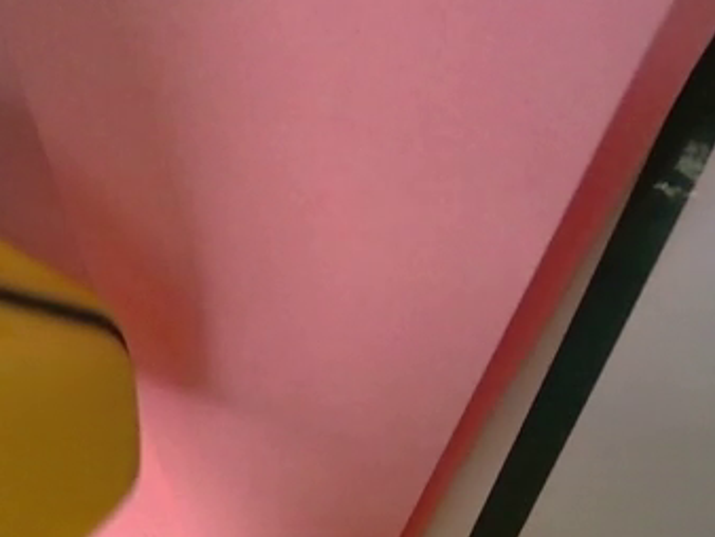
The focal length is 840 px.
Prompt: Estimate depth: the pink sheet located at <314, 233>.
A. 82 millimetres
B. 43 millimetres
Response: A.

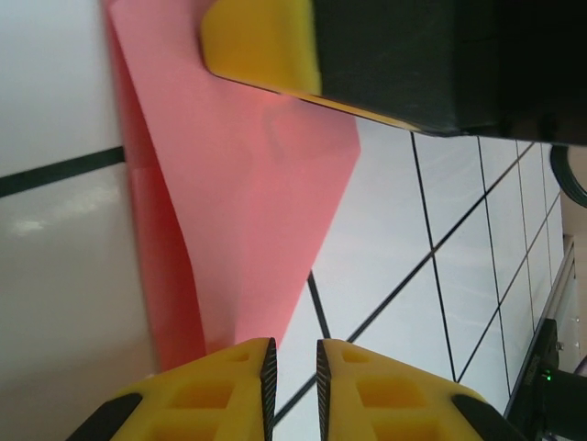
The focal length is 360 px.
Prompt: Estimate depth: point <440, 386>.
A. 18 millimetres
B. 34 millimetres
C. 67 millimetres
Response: C.

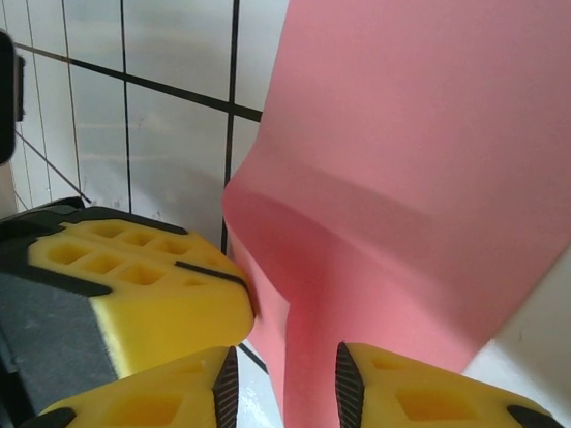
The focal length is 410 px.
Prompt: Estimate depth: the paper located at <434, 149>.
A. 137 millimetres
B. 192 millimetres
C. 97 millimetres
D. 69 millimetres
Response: C.

